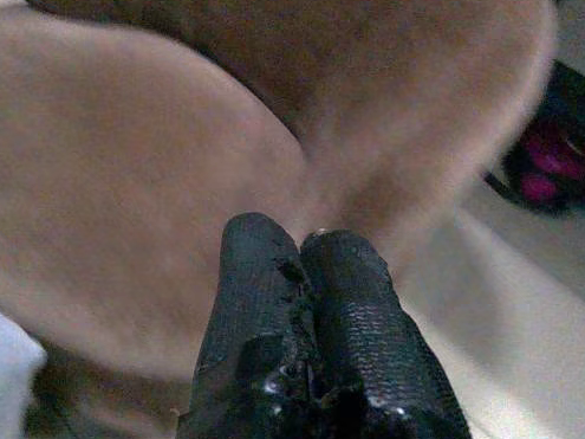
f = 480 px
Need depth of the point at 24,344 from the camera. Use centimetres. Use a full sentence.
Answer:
Along the camera's viewing axis, the point at 24,344 is 44.3 cm out.
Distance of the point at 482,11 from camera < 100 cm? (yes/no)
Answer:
yes
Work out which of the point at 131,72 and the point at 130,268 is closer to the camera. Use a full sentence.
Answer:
Between the point at 131,72 and the point at 130,268, the one more in the foreground is the point at 130,268.
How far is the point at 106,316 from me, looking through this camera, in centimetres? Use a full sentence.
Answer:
The z-distance from the camera to the point at 106,316 is 47.1 cm.
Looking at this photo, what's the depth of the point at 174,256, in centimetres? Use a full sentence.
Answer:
From the lens, the point at 174,256 is about 52.4 cm away.
